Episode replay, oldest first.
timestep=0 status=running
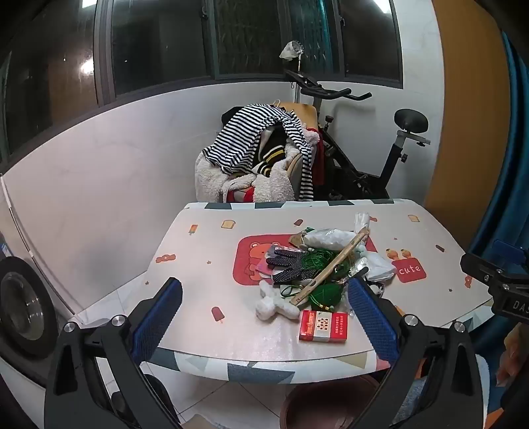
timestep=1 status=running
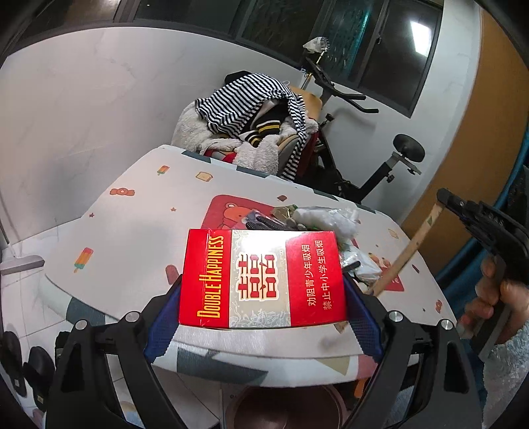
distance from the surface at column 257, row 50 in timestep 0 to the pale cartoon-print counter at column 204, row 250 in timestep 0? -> My estimate is 171.9 cm.
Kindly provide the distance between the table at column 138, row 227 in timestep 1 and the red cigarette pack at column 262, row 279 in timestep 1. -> roughly 32.2 cm
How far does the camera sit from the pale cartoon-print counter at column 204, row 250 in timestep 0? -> It's roughly 55.4 cm from the lens.
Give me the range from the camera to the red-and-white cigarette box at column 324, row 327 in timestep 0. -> It's about 32.2 cm away.
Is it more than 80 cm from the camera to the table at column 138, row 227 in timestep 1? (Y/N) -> N.
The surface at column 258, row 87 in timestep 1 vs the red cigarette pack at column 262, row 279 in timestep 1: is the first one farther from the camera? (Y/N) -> Y.
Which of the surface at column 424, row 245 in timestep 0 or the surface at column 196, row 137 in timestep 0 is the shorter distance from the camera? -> the surface at column 424, row 245 in timestep 0
